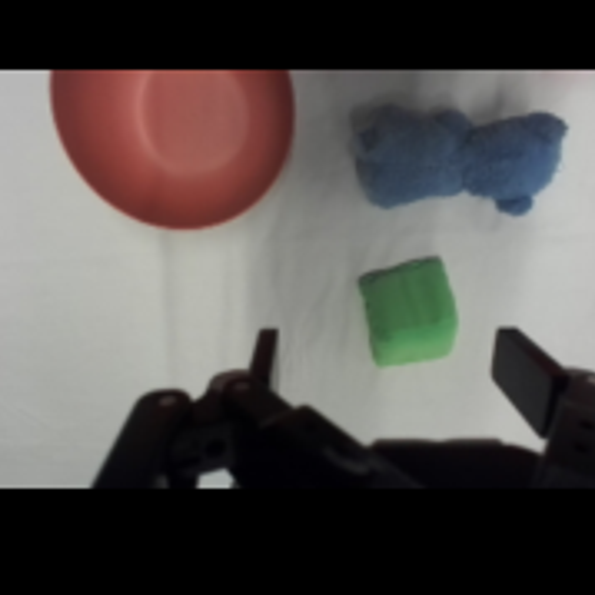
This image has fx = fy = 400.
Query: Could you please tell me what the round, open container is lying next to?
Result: A blue plush toy
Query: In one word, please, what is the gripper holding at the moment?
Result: Nothing
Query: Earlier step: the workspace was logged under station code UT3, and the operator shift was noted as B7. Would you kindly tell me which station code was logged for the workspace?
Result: Station code UT3
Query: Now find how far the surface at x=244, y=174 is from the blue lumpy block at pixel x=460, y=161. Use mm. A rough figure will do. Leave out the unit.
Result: 179
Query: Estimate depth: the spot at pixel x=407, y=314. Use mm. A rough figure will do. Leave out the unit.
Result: 366
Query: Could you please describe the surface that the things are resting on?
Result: They are resting on a white, slightly wrinkled cloth-like surface.
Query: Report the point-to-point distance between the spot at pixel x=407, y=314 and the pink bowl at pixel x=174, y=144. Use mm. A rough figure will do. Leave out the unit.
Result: 259
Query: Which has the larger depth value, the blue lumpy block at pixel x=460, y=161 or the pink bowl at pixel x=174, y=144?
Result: pink bowl
